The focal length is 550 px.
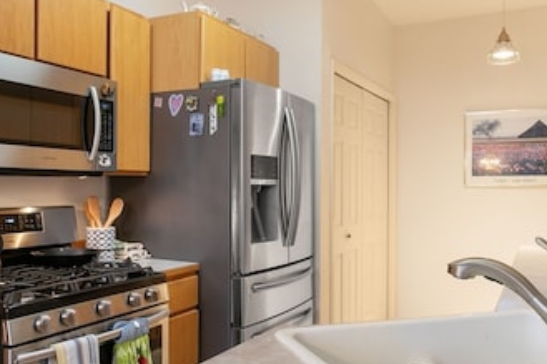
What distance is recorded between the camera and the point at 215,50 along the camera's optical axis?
9.20 ft

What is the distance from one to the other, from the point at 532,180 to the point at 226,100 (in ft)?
9.96

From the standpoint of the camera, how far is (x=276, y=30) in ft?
11.5

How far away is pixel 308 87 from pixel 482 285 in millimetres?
2477

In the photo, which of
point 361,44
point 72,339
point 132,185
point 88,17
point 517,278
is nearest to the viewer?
point 517,278

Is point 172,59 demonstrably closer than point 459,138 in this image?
Yes

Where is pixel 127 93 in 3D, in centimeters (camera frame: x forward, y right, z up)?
(263, -71, 42)

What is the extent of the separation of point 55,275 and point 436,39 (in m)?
3.93

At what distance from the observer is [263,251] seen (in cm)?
267

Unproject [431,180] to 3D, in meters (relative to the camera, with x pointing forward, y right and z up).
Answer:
(4.85, 1.38, 0.01)

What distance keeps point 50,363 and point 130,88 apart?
1.39 meters

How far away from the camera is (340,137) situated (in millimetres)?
3828

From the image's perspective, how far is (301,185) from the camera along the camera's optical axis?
301 cm

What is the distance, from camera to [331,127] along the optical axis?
355cm

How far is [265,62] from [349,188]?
3.97ft

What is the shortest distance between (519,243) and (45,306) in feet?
12.8

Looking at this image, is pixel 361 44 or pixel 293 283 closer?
pixel 293 283

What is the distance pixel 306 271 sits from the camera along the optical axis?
313 centimetres

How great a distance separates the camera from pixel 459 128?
4734mm

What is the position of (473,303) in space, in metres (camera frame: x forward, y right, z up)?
(4.70, 1.70, -1.04)

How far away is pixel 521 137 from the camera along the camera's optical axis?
454 centimetres

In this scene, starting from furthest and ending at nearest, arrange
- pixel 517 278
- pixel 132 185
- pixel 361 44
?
pixel 361 44, pixel 132 185, pixel 517 278

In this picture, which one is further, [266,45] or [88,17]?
[266,45]
